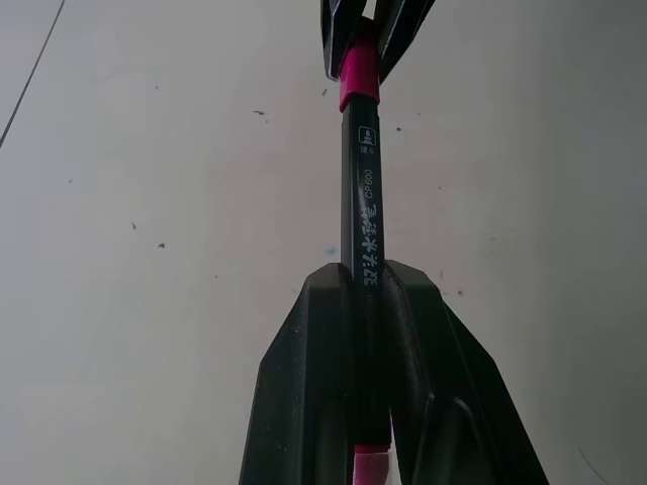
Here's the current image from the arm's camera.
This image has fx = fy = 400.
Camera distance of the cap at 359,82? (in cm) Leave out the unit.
10.8
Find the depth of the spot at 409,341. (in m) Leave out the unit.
0.067
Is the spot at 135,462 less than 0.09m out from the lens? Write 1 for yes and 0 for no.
0
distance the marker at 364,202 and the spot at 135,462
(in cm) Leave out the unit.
11.9
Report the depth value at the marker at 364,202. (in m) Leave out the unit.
0.096
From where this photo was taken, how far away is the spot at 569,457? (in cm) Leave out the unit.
11.0
